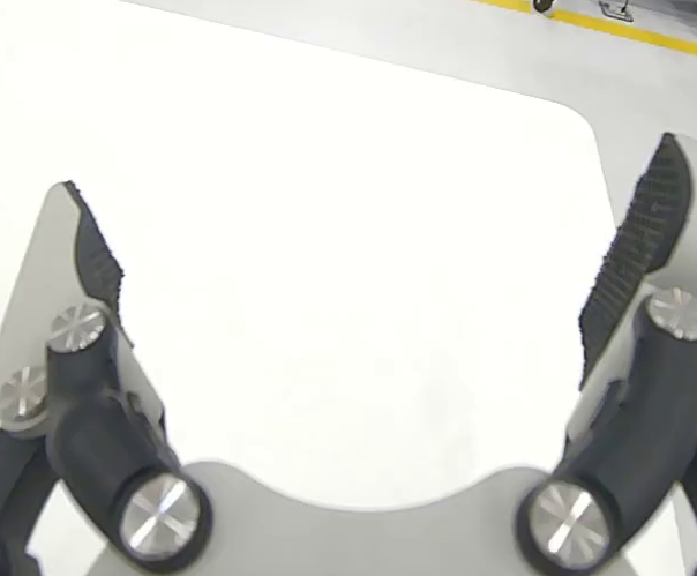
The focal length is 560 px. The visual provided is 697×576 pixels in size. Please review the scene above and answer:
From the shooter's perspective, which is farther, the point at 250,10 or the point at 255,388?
the point at 250,10

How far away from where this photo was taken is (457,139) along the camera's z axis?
15.27 inches

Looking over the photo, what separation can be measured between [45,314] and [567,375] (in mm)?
280

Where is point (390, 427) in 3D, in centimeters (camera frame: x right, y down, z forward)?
(2.1, 6.4, 28.4)

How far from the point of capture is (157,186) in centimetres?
32.1

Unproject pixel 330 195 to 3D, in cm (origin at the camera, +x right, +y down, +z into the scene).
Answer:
(-0.9, -5.8, 34.2)

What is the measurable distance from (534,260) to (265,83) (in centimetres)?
21.9

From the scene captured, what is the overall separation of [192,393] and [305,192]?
0.13 meters

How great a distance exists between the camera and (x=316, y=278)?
0.31 metres

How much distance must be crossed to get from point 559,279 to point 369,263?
0.12 meters

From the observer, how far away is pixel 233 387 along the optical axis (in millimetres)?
279

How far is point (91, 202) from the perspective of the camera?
0.31 m

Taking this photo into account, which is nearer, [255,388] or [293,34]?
[255,388]

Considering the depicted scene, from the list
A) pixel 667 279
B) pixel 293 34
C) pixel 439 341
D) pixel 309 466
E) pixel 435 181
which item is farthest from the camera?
pixel 293 34

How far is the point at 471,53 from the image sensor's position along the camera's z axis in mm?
1634

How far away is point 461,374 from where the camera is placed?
30.4cm

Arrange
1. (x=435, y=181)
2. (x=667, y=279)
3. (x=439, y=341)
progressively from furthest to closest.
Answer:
(x=435, y=181), (x=439, y=341), (x=667, y=279)

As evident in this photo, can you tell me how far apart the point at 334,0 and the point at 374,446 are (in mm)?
1708

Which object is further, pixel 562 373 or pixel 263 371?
pixel 562 373

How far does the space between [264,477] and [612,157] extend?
1.52 m

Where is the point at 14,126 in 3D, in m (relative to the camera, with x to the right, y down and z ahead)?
(-0.206, -0.096, 0.320)

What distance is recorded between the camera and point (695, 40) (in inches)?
75.97

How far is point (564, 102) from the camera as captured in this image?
62.75 inches
